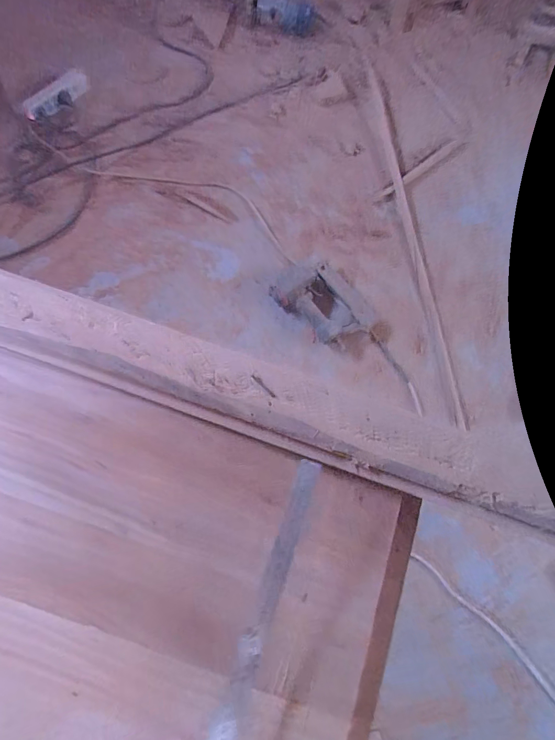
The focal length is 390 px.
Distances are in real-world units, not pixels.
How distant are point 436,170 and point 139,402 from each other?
1107 millimetres

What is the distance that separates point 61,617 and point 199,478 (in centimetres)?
17.8

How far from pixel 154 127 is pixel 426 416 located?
109.0 cm

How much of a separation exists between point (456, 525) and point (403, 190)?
87.3cm

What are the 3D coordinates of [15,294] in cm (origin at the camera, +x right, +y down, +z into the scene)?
(-29.5, -8.5, 44.3)

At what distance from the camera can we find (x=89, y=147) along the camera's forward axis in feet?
3.546

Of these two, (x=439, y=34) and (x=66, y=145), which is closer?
(x=66, y=145)

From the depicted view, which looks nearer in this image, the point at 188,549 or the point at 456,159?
the point at 188,549

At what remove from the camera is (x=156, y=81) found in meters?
1.289

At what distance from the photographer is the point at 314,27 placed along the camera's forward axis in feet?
4.186

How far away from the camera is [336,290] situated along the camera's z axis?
97.4 centimetres

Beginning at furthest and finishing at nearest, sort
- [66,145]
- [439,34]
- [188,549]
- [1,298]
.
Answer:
[439,34] > [66,145] > [1,298] > [188,549]

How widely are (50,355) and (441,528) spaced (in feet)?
2.590

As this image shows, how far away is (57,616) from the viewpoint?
37.4cm

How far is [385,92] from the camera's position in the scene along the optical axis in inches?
47.13

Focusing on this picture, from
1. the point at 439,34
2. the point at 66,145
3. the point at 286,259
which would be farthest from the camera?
the point at 439,34

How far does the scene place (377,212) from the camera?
108.8 cm

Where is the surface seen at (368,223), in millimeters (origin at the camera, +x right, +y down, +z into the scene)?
(250, -401, 1075)

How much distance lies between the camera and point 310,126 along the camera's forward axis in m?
1.181

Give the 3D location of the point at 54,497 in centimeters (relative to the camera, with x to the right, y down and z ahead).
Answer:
(-22.9, 13.1, 40.4)

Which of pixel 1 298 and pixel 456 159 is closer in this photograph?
pixel 1 298

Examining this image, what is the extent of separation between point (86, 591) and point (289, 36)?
5.240 ft

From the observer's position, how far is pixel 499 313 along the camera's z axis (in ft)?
3.213
